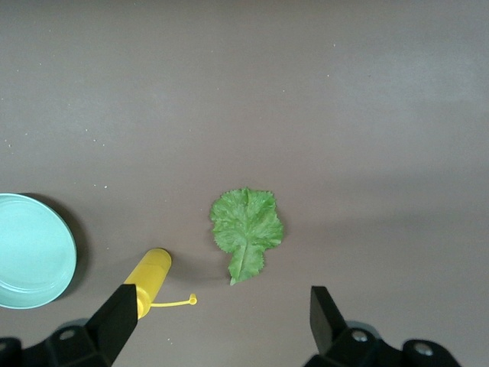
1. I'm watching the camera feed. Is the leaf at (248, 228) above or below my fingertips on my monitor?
Above.
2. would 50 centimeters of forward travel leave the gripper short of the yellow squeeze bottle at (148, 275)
No.
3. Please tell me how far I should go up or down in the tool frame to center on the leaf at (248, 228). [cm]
Down: 5.2 centimeters.
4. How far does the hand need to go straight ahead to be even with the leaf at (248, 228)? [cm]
About 32.6 centimeters.
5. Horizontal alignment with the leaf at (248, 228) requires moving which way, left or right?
Right.
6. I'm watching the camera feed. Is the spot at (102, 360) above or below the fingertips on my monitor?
Below.
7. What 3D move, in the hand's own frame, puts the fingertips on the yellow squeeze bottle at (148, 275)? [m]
Left: 0.125 meters, down: 0.097 meters, forward: 0.244 meters.
